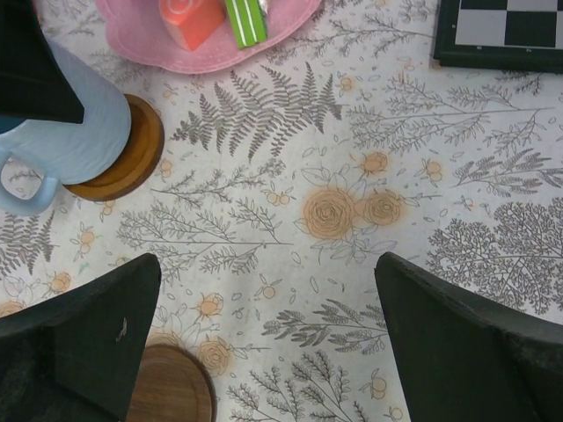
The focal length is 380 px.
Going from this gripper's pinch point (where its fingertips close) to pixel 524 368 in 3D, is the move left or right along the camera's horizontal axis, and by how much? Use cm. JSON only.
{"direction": "right", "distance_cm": 4.6}

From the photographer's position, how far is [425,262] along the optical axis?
0.914 feet

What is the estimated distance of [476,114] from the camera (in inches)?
12.21

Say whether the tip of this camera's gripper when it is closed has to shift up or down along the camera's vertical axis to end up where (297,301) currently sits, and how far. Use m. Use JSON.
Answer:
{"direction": "down", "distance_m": 0.048}

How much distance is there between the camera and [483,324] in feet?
0.258

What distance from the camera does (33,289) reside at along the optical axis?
0.324m

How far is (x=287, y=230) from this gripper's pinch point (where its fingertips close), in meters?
0.155

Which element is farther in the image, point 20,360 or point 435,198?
point 435,198

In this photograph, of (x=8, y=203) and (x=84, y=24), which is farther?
(x=84, y=24)

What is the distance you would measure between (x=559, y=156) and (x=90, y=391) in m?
0.333

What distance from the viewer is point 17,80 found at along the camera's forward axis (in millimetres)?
222

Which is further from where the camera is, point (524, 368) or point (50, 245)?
point (50, 245)

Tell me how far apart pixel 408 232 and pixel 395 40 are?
180 mm

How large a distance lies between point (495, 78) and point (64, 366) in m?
0.356

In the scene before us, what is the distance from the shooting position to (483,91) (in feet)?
1.036

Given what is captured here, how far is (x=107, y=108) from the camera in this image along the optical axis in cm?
29.6

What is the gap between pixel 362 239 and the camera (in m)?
0.292

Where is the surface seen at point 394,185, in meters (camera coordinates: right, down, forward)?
(0.089, -0.020, 0.302)

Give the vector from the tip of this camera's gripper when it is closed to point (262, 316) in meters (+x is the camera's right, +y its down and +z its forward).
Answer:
(-0.009, 0.059, 0.136)

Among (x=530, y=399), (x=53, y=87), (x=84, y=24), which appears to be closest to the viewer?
(x=530, y=399)

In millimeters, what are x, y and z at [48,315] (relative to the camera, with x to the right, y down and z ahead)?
(-53, 24, 83)

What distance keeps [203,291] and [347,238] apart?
120 millimetres

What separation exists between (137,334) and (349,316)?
0.183 m

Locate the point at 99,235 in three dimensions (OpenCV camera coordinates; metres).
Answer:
(-0.161, 0.022, 0.331)

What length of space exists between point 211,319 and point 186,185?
0.389 feet

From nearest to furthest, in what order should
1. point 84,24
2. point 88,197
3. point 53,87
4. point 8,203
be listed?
1. point 53,87
2. point 8,203
3. point 88,197
4. point 84,24

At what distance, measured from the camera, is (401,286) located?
0.123 m
